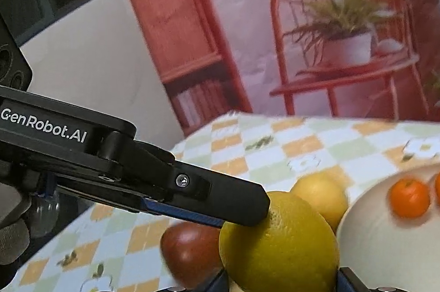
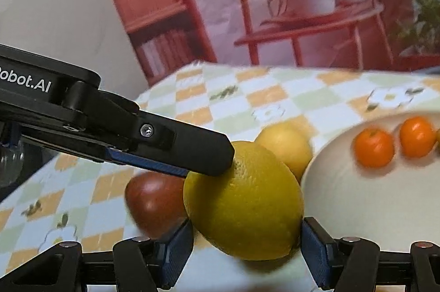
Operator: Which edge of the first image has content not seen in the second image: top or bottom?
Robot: top
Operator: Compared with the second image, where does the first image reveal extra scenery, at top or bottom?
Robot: top
